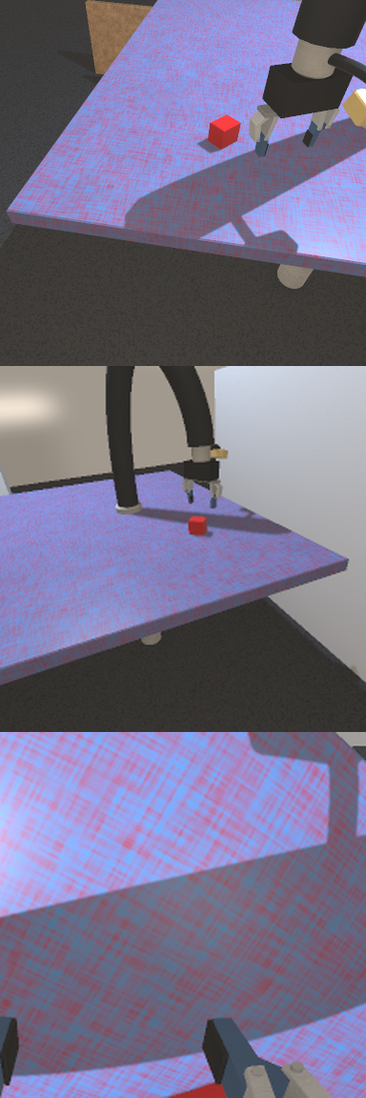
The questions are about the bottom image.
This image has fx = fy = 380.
Question: Can you tell if pixel (x=178, y=1005) is closer to the camera than pixel (x=201, y=793)? Yes or no?
Answer: No

Question: How far off is pixel (x=272, y=982) from pixel (x=243, y=808)?
Answer: 9.0 cm

Question: I'd like the distance from the camera to pixel (x=272, y=982).
Answer: 19.7 cm

Question: Pixel (x=89, y=788) further away than pixel (x=117, y=1013)? Yes or no?
Answer: No

Question: At what distance from the camera does pixel (x=243, y=808) appear?
Answer: 16.2 cm

Question: camera to pixel (x=224, y=832) distance pls
Answer: 16.4 cm

